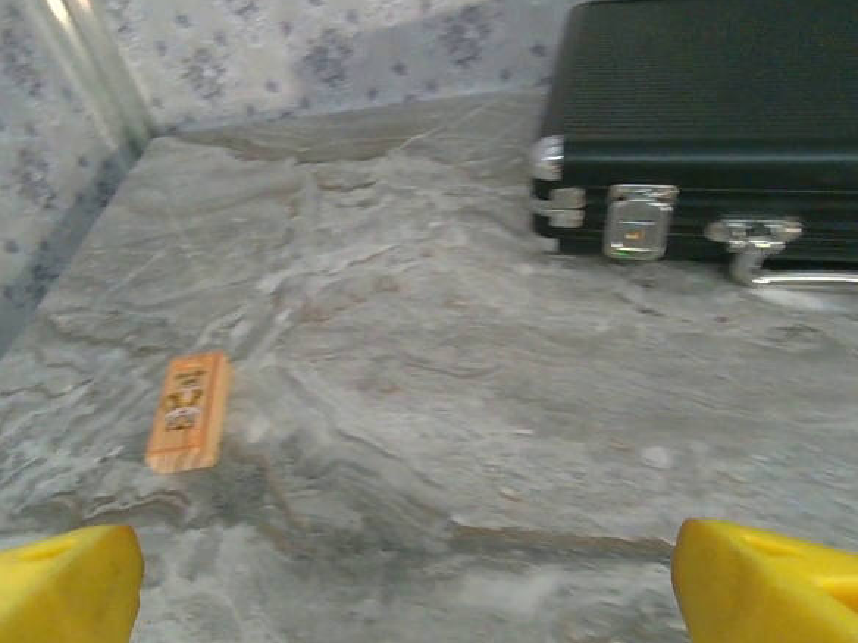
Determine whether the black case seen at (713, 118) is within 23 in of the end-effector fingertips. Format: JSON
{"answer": true}
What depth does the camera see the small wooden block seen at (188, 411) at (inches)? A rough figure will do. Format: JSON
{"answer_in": 11}
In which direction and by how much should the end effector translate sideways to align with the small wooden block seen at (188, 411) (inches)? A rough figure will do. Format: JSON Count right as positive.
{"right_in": -4}
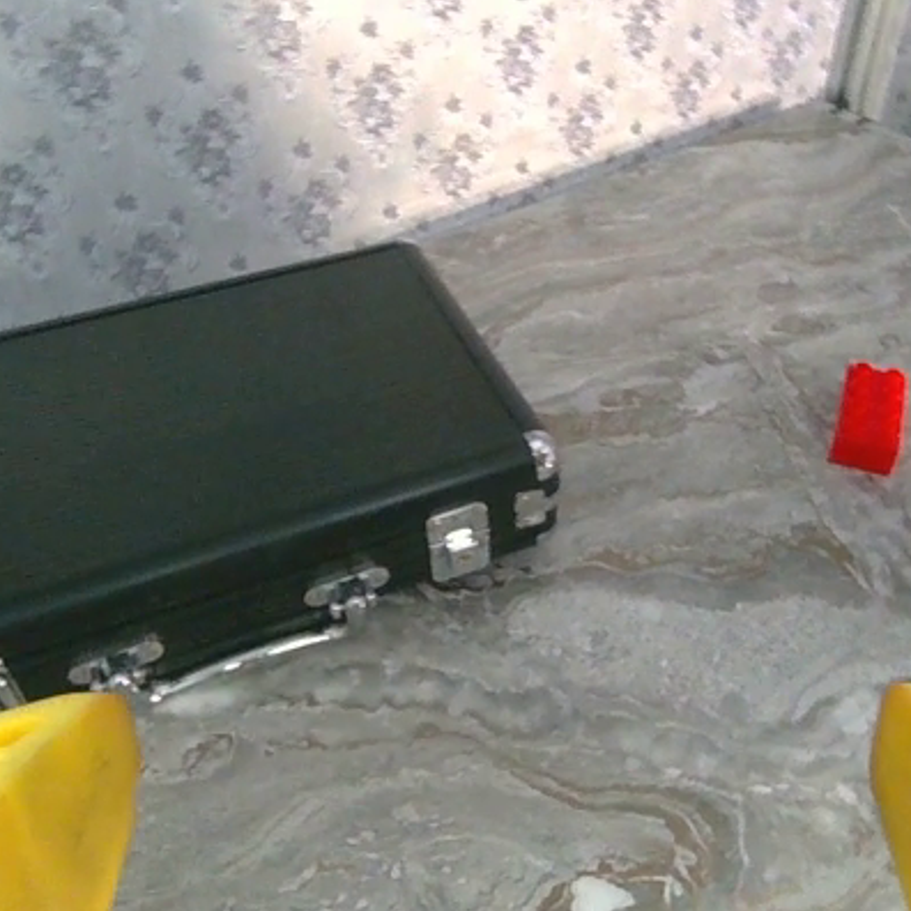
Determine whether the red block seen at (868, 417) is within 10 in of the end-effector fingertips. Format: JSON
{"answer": false}
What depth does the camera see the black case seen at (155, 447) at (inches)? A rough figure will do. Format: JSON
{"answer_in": 16}
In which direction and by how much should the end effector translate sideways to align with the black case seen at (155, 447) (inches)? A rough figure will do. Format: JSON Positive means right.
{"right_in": -6}
